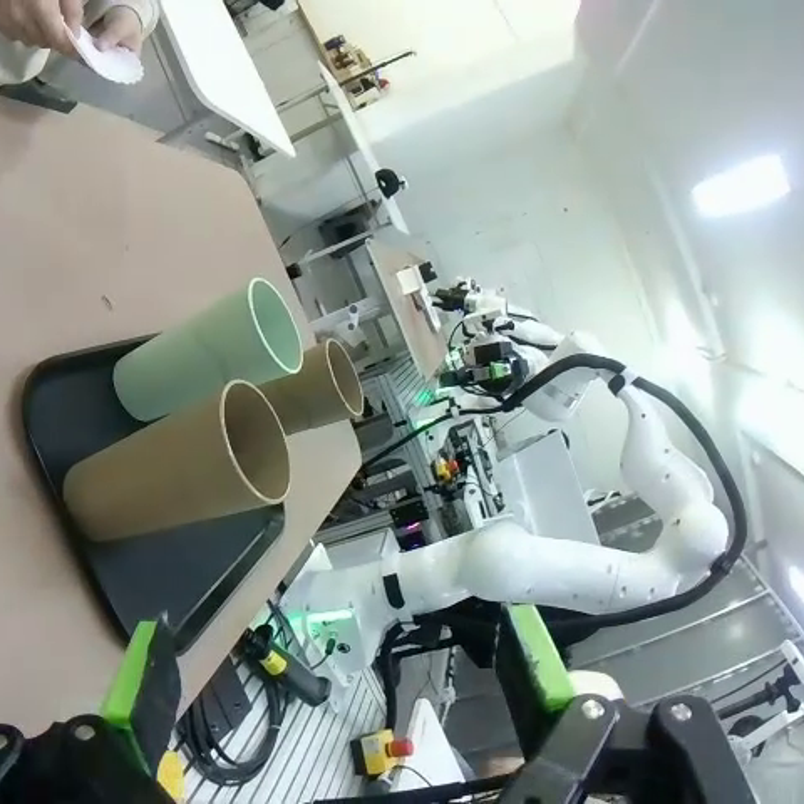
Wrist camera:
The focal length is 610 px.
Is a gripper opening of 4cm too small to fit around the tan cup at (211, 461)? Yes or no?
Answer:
Yes
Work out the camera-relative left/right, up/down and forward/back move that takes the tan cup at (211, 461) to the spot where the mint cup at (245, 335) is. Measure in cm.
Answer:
0.9 to the right, then 8.8 up, then 10.0 forward
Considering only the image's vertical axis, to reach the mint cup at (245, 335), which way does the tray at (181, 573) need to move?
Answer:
up
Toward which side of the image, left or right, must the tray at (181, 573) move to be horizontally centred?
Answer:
right
